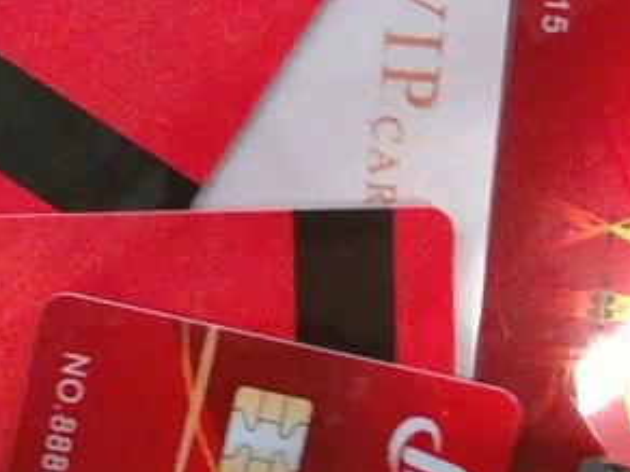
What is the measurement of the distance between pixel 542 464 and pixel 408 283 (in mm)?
26

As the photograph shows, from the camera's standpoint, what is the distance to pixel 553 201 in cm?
9.5

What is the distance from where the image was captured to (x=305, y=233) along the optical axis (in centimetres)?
9.4

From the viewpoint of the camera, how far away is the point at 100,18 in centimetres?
9.1

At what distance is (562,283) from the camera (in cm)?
9.6

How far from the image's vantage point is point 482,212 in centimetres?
9.5

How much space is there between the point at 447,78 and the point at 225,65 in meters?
0.03

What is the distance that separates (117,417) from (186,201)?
26mm

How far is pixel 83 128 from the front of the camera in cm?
9.2

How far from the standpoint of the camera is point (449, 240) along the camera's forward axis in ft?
0.31

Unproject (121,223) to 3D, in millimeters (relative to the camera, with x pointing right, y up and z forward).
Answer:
(-22, 1, 93)

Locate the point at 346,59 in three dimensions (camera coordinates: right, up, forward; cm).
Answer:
(0.3, 2.0, 9.3)

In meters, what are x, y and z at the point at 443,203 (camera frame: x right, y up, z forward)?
(0.014, 0.004, 0.095)

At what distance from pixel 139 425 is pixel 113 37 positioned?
0.04 metres

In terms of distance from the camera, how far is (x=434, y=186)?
0.10 m

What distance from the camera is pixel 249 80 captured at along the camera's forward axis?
0.304 feet
